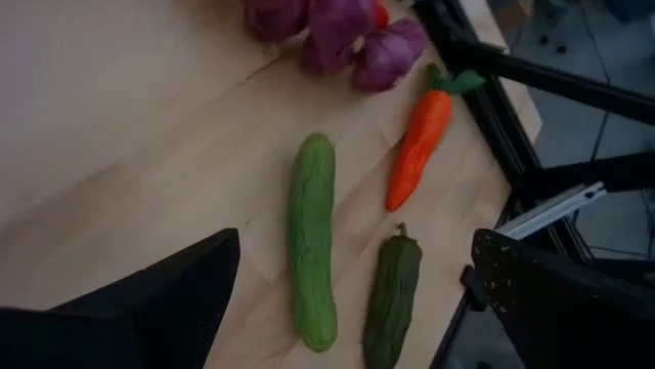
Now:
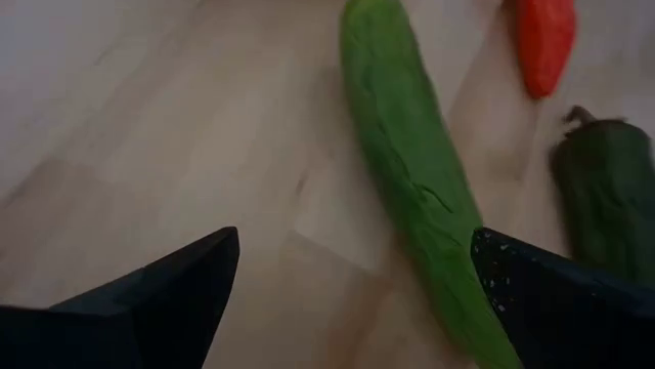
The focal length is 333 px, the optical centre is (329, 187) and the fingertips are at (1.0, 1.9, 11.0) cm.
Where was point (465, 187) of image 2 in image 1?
[327, 254]
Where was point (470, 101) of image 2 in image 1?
[352, 201]
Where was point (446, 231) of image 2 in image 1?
[312, 271]
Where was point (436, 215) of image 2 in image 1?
[309, 263]
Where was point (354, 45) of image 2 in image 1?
[303, 164]
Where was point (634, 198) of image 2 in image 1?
[402, 279]
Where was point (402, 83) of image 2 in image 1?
[319, 193]
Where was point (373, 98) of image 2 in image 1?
[302, 195]
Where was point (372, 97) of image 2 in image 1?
[302, 194]
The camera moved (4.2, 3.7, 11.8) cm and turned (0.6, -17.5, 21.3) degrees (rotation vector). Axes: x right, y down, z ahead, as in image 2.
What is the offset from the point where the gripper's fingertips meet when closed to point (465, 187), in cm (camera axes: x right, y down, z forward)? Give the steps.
Same point in image 1: (327, 254)
Lens distortion: small
Corrected for the turn = (327, 254) rotated by (-0.6, 17.5, -21.3) degrees = (457, 238)
Disparity in y = 238 - 187 = 51 px
Pixels from centre = 238 - 187 = 51 px
Depth = (focal length · move down - pixels from centre · move ahead) / disparity = (333 · 3.7 - 51 · 11.8) / 51 = (1232.1 - 601.8) / 51 = 630.3 / 51 = 12.4 cm
Right of the camera = (x - centre x) · depth / focal length = (465 - 329) · 12.4 / 333 = 5.1 cm
Down from the camera = (y - centre y) · depth / focal length = (187 - 187) · 12.4 / 333 = 0.0 cm
Offset = (right, down, depth) - fingertips = (5.1, 0.0, 12.4) - (1.0, 1.9, 11.0) = (4.1, -1.9, 1.4) cm
Between the fingers? no
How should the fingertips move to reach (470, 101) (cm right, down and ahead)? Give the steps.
Same point in image 1: (352, 201)
Lens distortion: small
Corrected for the turn = (352, 201) rotated by (-0.6, 17.5, -21.3) degrees = (462, 176)
Disparity in y = 176 - 101 = 75 px
Pixels from centre = 176 - 187 = -11 px
Depth = (focal length · move down - pixels from centre · move ahead) / disparity = (333 · 3.7 - (-11) · 11.8) / 75 = (1232.1 - (-129.8)) / 75 = 1361.9 / 75 = 18.2 cm
Right of the camera = (x - centre x) · depth / focal length = (470 - 329) · 18.2 / 333 = 7.7 cm
Down from the camera = (y - centre y) · depth / focal length = (101 - 187) · 18.2 / 333 = -4.7 cm
Offset = (right, down, depth) - fingertips = (7.7, -4.7, 18.2) - (1.0, 1.9, 11.0) = (6.7, -6.6, 7.2) cm
Between the fingers? no
